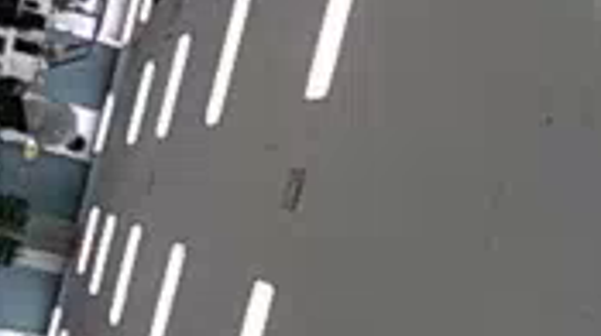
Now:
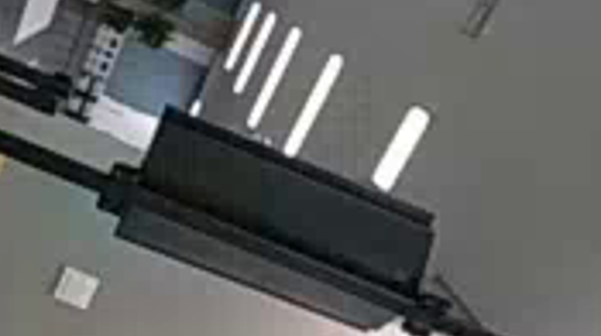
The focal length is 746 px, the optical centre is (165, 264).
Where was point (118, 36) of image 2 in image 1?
out of view
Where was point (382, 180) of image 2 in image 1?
out of view
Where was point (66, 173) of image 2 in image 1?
out of view
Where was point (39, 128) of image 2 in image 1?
out of view
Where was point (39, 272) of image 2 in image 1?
out of view
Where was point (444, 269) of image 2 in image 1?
out of view
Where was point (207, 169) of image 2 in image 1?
out of view
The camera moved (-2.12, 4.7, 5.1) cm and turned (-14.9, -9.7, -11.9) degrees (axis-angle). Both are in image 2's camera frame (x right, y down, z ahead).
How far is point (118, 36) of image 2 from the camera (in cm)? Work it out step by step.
Same point in image 1: out of view, so can't triangulate
Estimated depth ≈ 1154.6 cm
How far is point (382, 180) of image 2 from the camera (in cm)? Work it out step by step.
Same point in image 1: out of view, so can't triangulate
Estimated depth ≈ 438.7 cm
